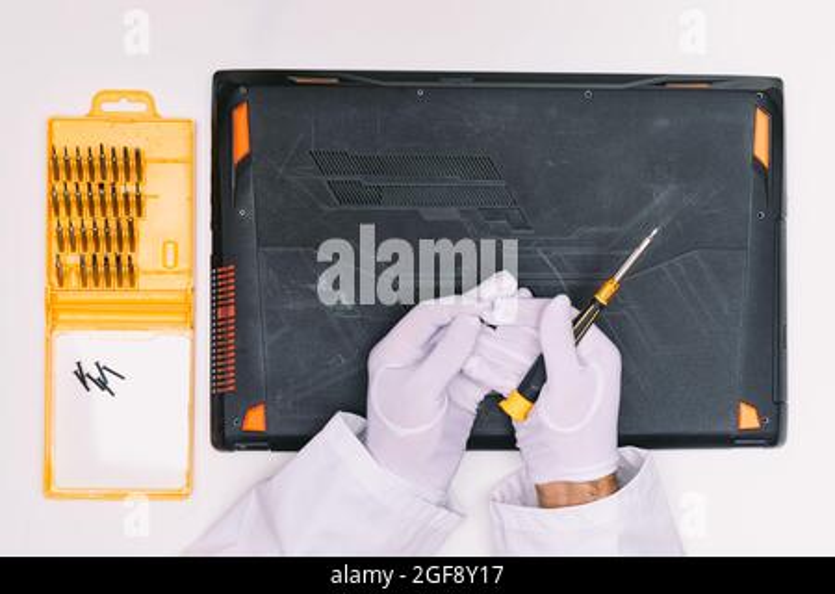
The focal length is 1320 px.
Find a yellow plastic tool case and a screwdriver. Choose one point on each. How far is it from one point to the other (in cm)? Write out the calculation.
Yellow plastic tool case: pixel (119, 303), depth ≈ 88.1 cm
Screwdriver: pixel (581, 327), depth ≈ 84.4 cm
Offset across the image ≈ 30.4 cm
Depth offset = 88.1 − 84.4 = 3.7 cm
Straight-line distance = √(offset across the image² + depth offset²) = √(30.4² + 3.7²) = 30.6 cm
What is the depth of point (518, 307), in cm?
85.4
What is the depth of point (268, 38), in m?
0.889
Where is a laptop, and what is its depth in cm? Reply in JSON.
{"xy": [485, 216], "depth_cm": 87.9}
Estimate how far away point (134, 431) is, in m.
0.884
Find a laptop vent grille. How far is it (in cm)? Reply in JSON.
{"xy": [412, 180], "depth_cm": 87.5}
